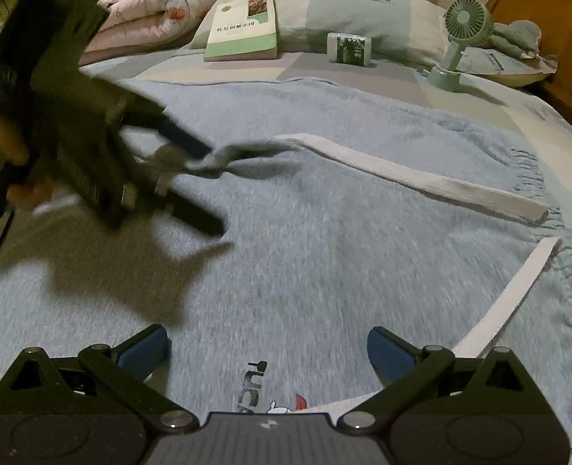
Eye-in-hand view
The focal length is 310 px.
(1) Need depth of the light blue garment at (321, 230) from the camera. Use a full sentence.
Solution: The distance between the camera and the light blue garment at (321, 230) comes out to 188 millimeters.
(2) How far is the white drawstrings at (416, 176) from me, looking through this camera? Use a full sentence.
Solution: From the viewpoint of this photo, the white drawstrings at (416, 176) are 209 millimeters away.
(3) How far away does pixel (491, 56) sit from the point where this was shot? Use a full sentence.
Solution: Pixel (491, 56) is at a depth of 642 millimeters.
